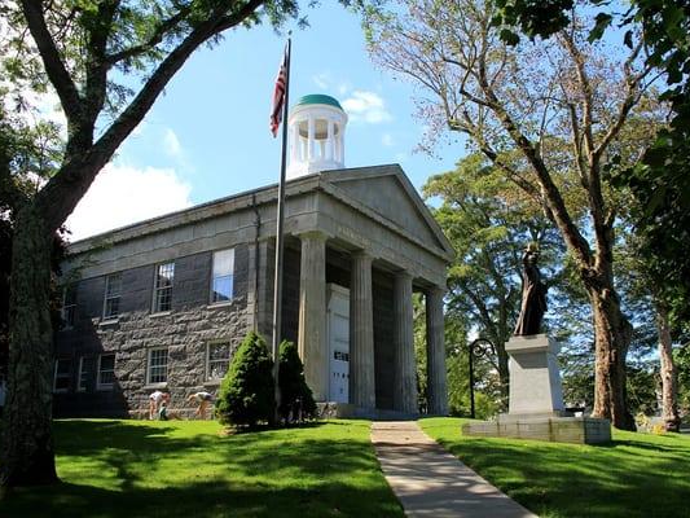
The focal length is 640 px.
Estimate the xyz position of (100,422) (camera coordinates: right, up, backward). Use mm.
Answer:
(-7837, -5248, -20700)

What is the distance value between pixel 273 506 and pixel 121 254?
24.6 metres

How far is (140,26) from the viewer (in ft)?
43.8

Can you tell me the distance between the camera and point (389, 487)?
8.95m

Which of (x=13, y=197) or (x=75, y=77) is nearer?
(x=13, y=197)

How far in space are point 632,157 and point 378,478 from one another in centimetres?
1968

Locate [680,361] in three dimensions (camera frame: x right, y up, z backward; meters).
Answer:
(20.54, -6.31, -38.96)

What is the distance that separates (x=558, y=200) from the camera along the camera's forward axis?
1941 centimetres

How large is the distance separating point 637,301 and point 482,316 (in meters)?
10.3

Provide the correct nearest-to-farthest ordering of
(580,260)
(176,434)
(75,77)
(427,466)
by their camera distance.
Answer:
(427,466), (75,77), (176,434), (580,260)

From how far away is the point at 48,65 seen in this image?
10601 millimetres

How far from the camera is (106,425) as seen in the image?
19.6 meters

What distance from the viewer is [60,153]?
58.1ft

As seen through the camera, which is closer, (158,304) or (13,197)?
(13,197)

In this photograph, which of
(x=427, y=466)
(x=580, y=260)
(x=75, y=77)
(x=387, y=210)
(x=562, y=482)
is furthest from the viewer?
(x=387, y=210)

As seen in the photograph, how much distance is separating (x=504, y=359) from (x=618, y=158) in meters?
32.8

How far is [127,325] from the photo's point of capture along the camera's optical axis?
2909 cm

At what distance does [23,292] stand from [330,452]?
5961mm

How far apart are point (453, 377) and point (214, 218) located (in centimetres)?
2461

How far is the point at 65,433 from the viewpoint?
55.4 ft

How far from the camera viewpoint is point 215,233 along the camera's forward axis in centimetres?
2691

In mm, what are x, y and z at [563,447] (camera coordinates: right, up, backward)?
(4333, -3731, -12638)

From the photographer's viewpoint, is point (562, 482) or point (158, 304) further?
point (158, 304)
